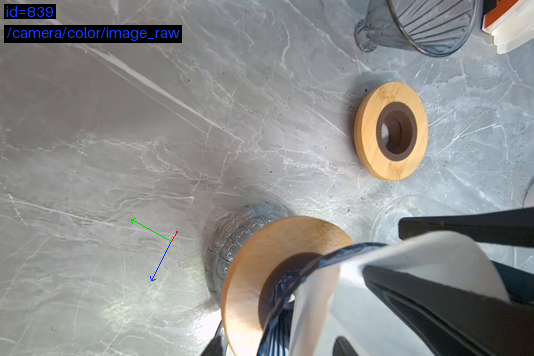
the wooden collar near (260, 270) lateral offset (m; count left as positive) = +0.010
